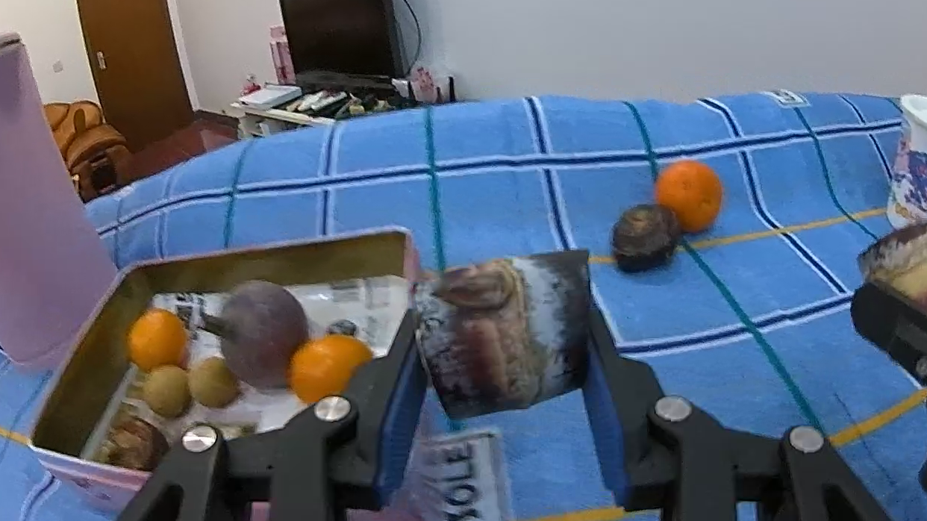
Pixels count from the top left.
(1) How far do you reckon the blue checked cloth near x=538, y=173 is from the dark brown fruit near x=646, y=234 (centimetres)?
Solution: The dark brown fruit near x=646, y=234 lies at a distance from the blue checked cloth near x=538, y=173 of about 9.1 centimetres.
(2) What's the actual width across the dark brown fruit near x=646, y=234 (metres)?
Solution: Side to side, the width of the dark brown fruit near x=646, y=234 is about 0.042 metres.
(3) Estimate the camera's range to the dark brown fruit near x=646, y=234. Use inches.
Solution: The estimated depth of the dark brown fruit near x=646, y=234 from the camera is 10.2 inches.
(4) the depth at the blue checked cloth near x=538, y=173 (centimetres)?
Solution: Relative to the camera, the blue checked cloth near x=538, y=173 sits at a depth of 31.5 centimetres.
